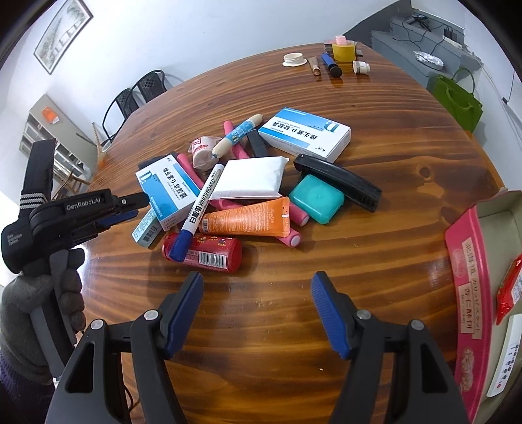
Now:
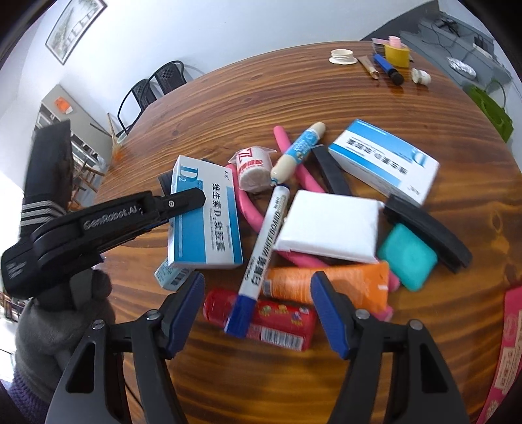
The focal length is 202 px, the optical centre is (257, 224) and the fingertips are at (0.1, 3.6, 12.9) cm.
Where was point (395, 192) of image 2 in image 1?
[305, 153]
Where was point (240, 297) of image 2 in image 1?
[181, 232]
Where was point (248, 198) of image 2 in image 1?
[199, 173]
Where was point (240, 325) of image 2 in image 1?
[182, 249]
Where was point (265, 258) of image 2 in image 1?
[201, 206]
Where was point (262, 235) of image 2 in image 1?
[201, 193]
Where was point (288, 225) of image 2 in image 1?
[218, 182]
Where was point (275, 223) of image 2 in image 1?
[211, 183]
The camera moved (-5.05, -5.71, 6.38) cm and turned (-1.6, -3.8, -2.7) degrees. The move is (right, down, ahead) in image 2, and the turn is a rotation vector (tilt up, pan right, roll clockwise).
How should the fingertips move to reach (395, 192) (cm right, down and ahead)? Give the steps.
In image 1: (305, 153)
Lens distortion: too large to triangulate
Depth by eye ≈ 15.2 cm
Right of the camera ≈ 12.7 cm
Down from the camera ≈ -2.9 cm
Offset = (right, down, depth) − fingertips = (12.7, -2.9, 15.2) − (0.1, 3.6, 12.9) = (12.6, -6.5, 2.3) cm
Would closing now pinch that exact spot? no
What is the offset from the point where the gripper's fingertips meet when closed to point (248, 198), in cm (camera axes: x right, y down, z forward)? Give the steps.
In image 1: (199, 173)
Lens distortion: too large to triangulate
Depth by eye ≈ 21.2 cm
Right of the camera = (x − centre x) × depth / focal length = (248 − 257) × 21.2 / 202 = -0.9 cm
Down from the camera = (y − centre y) × depth / focal length = (198 − 224) × 21.2 / 202 = -2.7 cm
Offset = (right, down, depth) − fingertips = (-0.9, -2.7, 21.2) − (0.1, 3.6, 12.9) = (-1.0, -6.3, 8.3) cm
Would closing now pinch that exact spot? no
